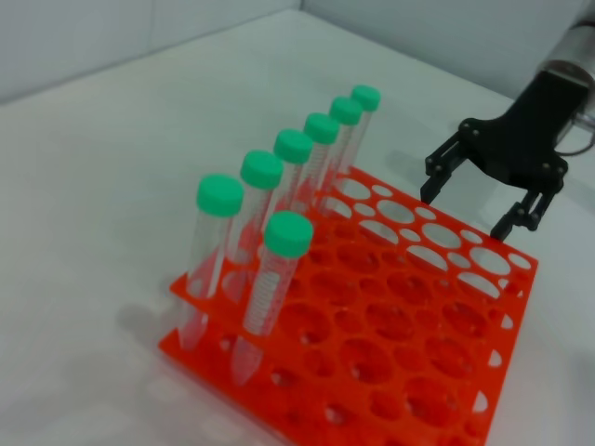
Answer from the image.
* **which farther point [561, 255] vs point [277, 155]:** Point [561, 255].
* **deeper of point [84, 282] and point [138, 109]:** Point [138, 109].
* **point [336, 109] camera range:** 369 mm.
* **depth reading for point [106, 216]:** 398 mm.
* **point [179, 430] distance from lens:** 288 mm.
